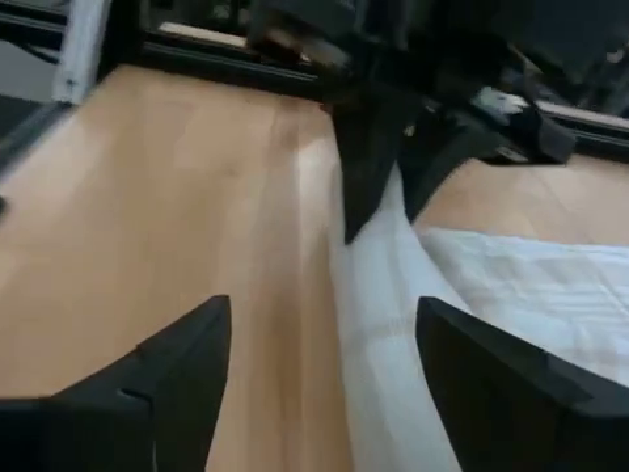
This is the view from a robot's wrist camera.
### How far does the spot at pixel column 473, row 451 lie from the point of view of this shot (cm)? Answer in JSON.
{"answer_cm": 7.9}

### Tell which is farther away: the spot at pixel column 64, row 353 or the spot at pixel column 275, row 121. Answer in JSON.
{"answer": "spot at pixel column 275, row 121"}

### Please report the distance between the lens and the spot at pixel column 548, row 206. Use cm. Answer in JSON.
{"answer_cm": 37.7}

### How far is the spot at pixel column 163, row 70 beyond the spot at pixel column 510, row 236 as seen from the camera (cm)? Answer in JSON.
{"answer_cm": 9.2}

